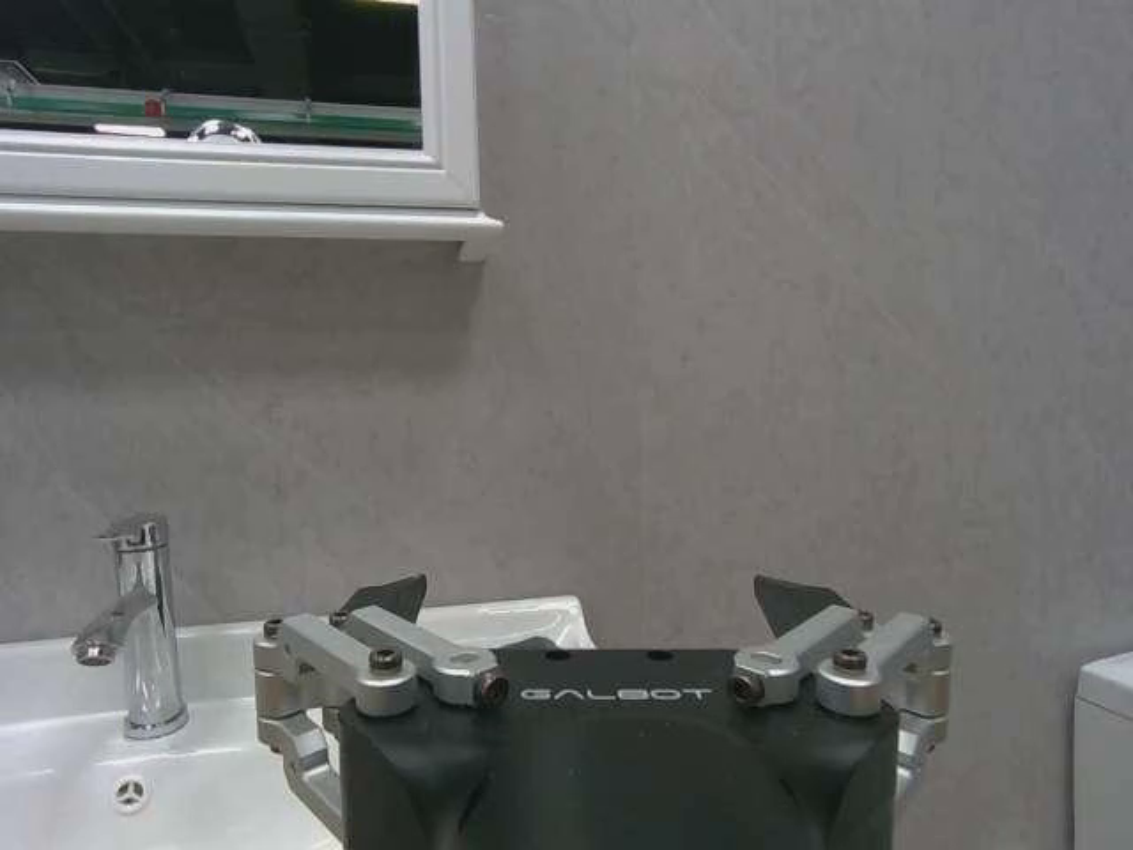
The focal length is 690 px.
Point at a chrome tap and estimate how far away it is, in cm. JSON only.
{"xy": [154, 695], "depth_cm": 59.3}
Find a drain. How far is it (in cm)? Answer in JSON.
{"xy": [131, 795], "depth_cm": 54.5}
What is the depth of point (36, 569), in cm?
63.8
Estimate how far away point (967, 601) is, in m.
0.853
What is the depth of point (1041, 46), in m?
0.850
